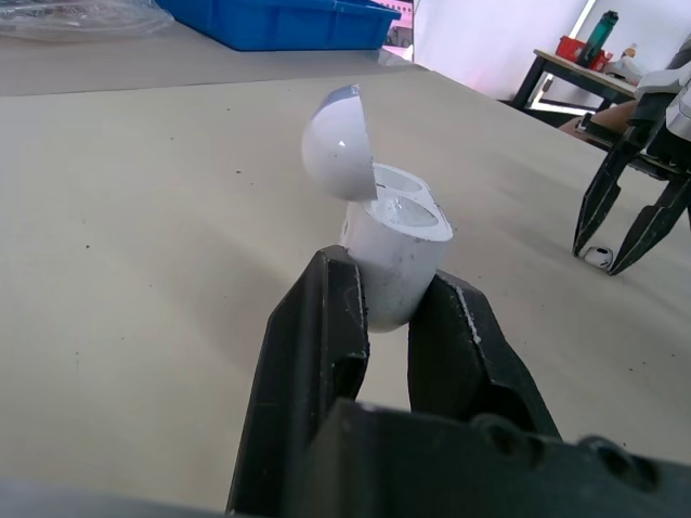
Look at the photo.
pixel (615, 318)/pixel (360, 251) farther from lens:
pixel (615, 318)
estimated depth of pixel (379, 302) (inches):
3.3
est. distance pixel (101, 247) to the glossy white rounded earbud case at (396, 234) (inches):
5.6
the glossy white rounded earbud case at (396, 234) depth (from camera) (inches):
3.0
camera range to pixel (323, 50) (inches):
22.3
